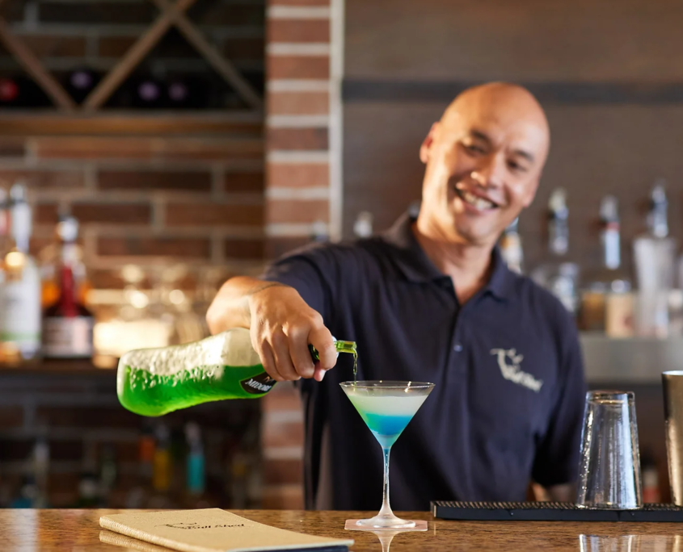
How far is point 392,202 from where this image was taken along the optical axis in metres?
2.47

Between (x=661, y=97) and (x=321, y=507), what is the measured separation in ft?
5.15

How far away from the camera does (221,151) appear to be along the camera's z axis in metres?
2.62

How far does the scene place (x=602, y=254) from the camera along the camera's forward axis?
253 cm

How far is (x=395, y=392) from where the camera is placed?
1128 mm

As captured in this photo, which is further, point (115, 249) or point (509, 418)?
point (115, 249)

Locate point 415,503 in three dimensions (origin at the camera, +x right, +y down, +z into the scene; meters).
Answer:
(0.13, 0.41, 1.59)

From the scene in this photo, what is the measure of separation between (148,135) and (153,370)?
1264 mm

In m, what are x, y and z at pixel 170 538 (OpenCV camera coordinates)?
(-0.19, 0.29, 0.98)

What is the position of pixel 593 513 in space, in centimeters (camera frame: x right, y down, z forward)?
(33, 32, 118)

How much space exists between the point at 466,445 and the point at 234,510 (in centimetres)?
54

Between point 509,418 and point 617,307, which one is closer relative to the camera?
point 509,418

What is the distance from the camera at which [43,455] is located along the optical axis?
249cm

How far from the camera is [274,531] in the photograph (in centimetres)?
103

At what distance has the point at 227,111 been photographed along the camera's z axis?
237 cm

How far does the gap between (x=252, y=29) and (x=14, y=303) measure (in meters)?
1.02

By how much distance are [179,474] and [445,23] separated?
4.75ft

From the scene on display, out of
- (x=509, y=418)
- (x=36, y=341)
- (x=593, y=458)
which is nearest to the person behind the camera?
(x=593, y=458)

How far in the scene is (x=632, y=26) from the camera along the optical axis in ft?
8.14

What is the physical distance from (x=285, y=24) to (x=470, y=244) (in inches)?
34.2

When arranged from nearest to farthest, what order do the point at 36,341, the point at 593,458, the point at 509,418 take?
the point at 593,458, the point at 509,418, the point at 36,341

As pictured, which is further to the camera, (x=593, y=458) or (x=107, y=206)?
(x=107, y=206)

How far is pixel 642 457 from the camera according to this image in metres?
2.48
